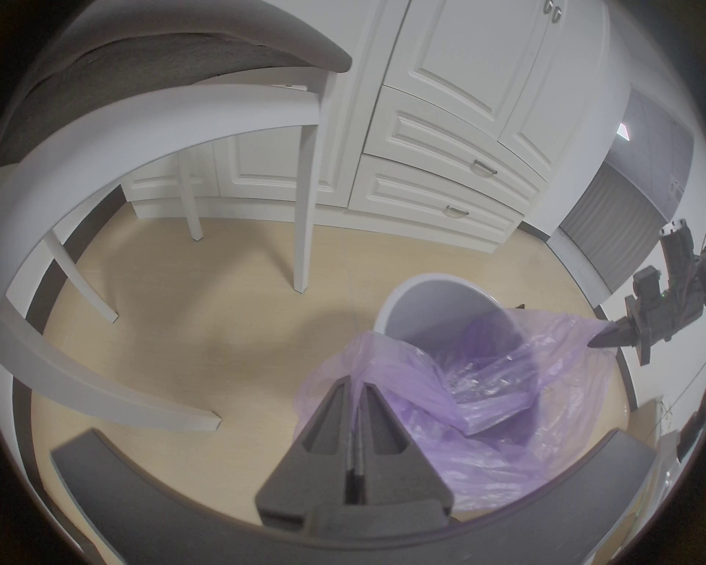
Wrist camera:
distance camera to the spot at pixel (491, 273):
0.747 meters.
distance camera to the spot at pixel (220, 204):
0.504 meters.
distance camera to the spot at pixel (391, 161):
0.475 meters.
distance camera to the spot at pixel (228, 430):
0.234 meters.
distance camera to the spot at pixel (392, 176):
0.516 meters.
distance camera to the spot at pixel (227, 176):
0.434 meters.
